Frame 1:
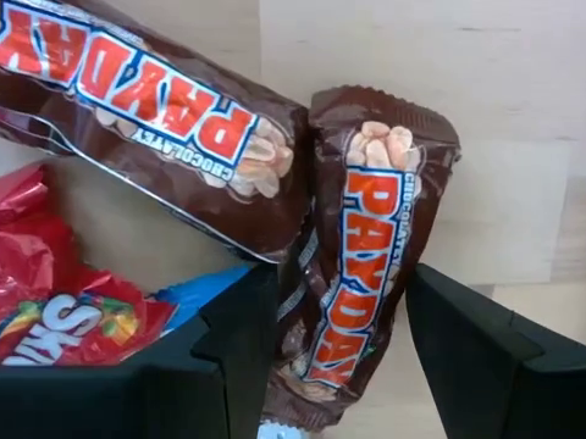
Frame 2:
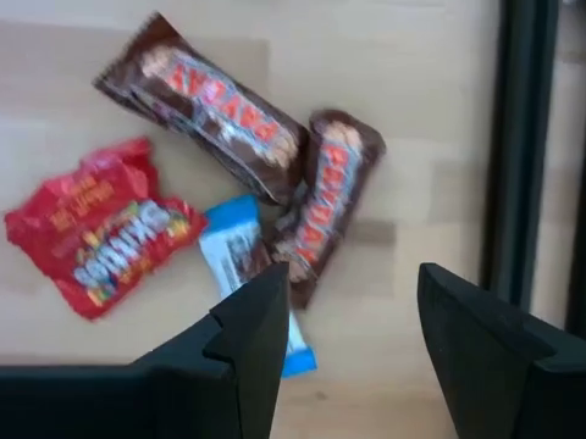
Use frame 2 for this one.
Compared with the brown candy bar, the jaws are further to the right in the image.
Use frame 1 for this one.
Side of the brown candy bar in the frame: left.
